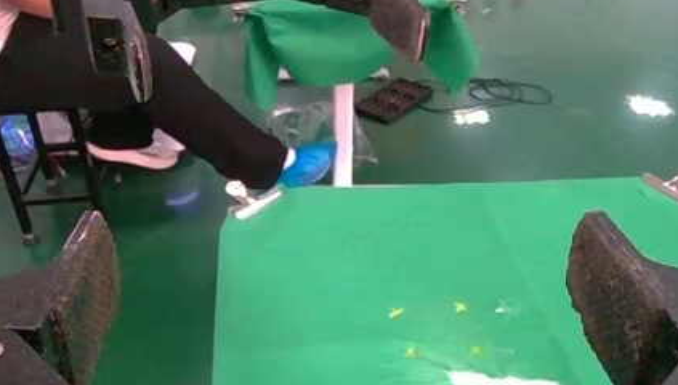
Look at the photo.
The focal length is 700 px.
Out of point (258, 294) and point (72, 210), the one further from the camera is point (72, 210).
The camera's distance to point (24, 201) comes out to 2.081 m.
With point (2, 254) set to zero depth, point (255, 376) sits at -1.275 m.
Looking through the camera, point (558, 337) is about 0.726 m away.
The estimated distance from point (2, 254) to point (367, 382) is 1.618 m.
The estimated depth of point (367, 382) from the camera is 0.669 m.
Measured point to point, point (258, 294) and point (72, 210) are 1.541 m apart.
